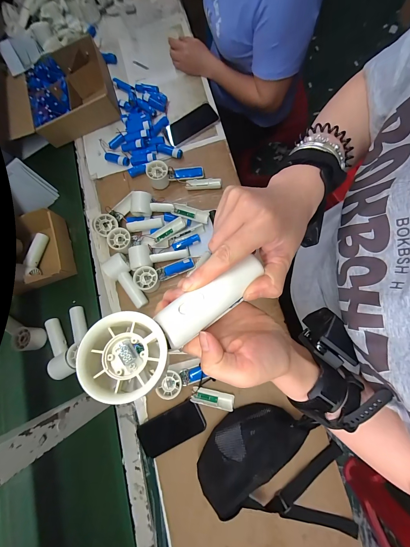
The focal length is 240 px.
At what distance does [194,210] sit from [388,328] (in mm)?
505

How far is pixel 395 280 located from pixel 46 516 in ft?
3.217

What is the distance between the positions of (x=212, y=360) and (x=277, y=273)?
0.083m

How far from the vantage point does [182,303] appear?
0.182 m

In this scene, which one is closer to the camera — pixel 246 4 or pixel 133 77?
pixel 246 4

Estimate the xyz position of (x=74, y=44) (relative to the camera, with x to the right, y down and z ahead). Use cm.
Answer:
(-38.4, -66.7, 68.5)

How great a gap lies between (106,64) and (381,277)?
3.246ft

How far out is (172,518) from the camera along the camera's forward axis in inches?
20.58

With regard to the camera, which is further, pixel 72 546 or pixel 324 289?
pixel 72 546

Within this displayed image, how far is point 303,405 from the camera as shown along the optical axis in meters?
0.218

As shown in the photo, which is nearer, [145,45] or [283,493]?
[283,493]

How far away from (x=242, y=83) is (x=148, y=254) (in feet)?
1.900

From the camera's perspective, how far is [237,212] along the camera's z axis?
181 mm

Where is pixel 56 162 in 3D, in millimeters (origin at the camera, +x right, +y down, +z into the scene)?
(-454, -339, 720)

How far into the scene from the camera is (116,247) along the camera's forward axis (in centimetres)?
59.8

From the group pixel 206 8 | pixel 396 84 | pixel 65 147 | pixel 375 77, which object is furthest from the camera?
pixel 65 147

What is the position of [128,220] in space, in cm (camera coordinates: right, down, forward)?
(-20.9, -14.3, 64.3)

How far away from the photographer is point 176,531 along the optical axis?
0.518m

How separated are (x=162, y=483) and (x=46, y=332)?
453mm

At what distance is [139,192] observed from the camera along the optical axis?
60.6cm

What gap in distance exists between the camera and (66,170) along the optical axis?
0.723 metres

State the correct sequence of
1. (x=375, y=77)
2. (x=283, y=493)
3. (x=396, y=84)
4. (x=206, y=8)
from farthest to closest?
1. (x=206, y=8)
2. (x=283, y=493)
3. (x=375, y=77)
4. (x=396, y=84)

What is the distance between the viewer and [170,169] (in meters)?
0.636
